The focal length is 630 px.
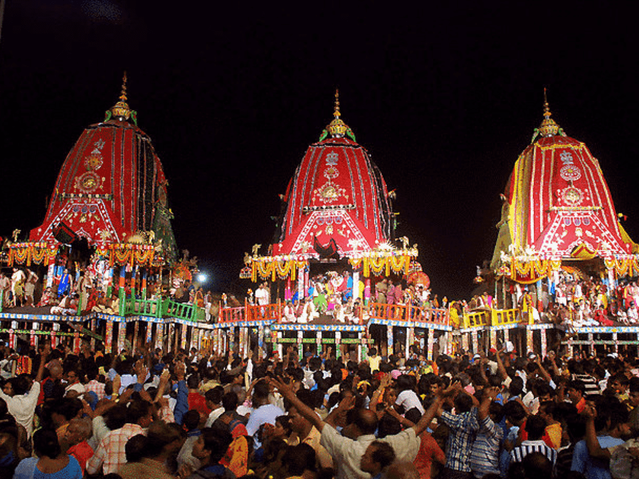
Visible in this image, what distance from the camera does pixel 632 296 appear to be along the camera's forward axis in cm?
2717

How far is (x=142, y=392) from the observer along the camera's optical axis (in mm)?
7027

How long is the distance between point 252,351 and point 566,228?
16.5 m

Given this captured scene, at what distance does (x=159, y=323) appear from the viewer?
88.2 ft

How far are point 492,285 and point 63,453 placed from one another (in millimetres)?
33145

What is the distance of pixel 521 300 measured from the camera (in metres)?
30.2

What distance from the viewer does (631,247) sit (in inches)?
1155

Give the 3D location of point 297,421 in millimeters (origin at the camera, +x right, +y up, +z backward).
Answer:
(-192, -1580, -5438)

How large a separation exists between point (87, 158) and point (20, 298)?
30.2 feet

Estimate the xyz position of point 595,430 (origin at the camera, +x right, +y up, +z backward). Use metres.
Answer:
(2.27, -1.58, -5.16)

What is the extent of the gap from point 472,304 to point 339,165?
1030 cm

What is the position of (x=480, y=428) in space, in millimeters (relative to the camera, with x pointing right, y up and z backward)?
(1476, -1735, -5754)

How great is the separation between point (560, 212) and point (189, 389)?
2749 centimetres

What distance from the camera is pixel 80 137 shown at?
114 ft

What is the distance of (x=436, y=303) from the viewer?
27.5 metres

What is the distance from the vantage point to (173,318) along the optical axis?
2725cm

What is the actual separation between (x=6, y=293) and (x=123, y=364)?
65.6 feet

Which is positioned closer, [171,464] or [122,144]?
[171,464]

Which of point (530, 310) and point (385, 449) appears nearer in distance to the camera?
point (385, 449)

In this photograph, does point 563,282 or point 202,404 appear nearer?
point 202,404

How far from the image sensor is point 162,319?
88.3 feet

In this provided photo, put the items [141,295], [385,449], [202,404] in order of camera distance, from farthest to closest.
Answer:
[141,295], [202,404], [385,449]

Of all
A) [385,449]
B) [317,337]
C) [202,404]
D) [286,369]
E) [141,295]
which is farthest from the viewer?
[141,295]
